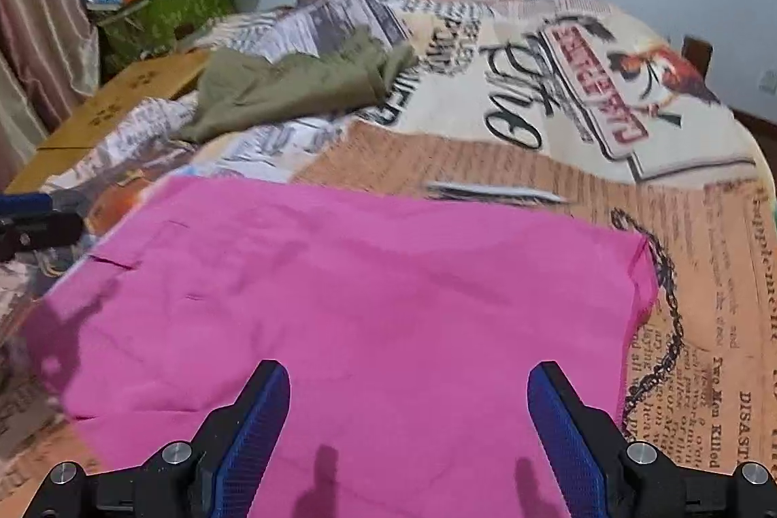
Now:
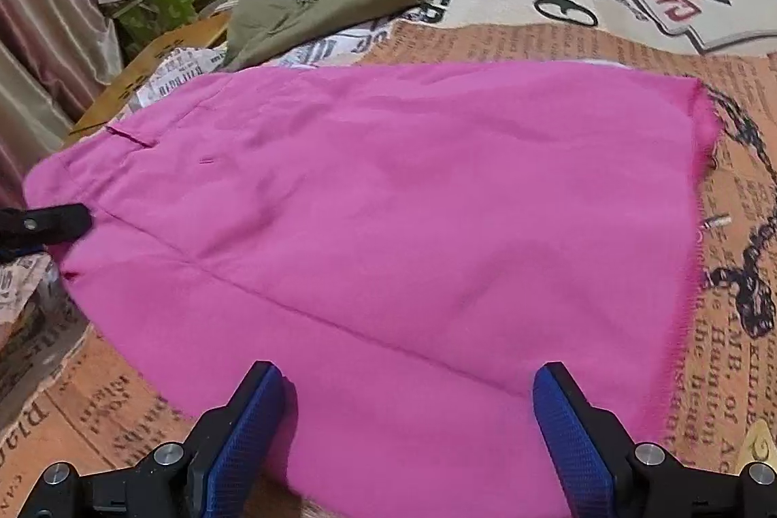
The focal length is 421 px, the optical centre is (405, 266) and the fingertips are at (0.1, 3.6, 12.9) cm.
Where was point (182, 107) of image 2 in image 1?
[158, 223]
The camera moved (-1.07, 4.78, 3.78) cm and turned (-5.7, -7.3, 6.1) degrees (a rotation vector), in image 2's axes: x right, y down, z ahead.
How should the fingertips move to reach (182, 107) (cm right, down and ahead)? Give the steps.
Match in image 1: (158, 223)
Lens distortion: too large to triangulate
Depth: about 22.6 cm
Right of the camera: about -14.2 cm
Down from the camera: about -10.1 cm
From the fingertips = (right, down, depth) - fingertips = (-14.2, -10.1, 22.6) - (0.1, 3.6, 12.9) = (-14.3, -13.7, 9.7) cm
Would the fingertips close on that exact spot? no
